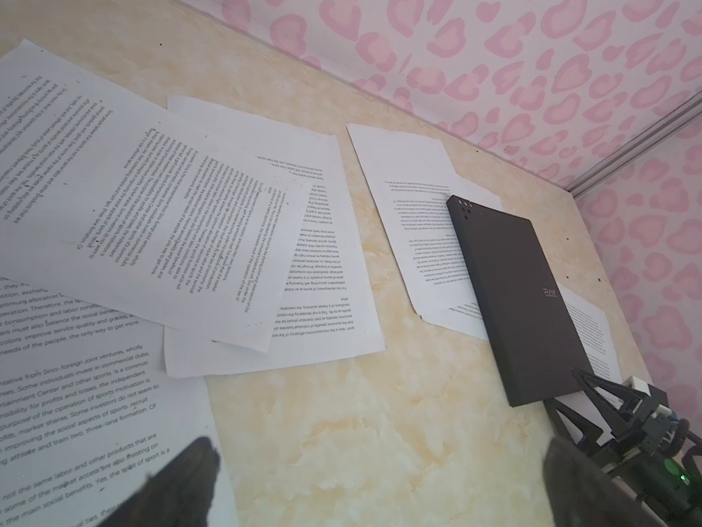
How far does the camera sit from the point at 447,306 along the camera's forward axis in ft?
1.495

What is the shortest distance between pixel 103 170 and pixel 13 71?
114 millimetres

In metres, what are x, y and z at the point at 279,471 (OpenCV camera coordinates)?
(-0.057, 0.159, 0.287)

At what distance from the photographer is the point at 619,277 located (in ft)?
2.520

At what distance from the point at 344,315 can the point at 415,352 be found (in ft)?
0.319

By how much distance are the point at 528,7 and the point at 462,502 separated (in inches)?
25.88

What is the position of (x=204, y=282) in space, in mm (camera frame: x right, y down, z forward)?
(-133, 16, 325)

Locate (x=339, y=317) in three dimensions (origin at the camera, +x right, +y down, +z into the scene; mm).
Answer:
(-11, 55, 372)

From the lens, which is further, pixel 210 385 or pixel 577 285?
pixel 577 285

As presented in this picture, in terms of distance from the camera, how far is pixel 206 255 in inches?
13.30

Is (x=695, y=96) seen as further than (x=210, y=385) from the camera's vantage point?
Yes

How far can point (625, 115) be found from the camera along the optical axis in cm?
70.1

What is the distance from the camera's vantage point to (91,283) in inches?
11.27

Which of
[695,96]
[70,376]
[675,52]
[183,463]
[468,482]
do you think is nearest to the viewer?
[183,463]

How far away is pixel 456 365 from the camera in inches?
16.55

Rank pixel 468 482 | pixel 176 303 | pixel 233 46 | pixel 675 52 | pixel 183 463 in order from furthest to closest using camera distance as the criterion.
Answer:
pixel 675 52, pixel 233 46, pixel 468 482, pixel 176 303, pixel 183 463

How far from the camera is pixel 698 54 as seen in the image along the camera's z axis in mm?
594

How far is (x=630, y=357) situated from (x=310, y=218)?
67.7cm

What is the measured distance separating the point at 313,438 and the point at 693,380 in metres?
0.789

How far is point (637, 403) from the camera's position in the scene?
376 mm

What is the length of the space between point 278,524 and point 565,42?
2.492 ft

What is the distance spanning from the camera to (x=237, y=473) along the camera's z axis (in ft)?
0.899
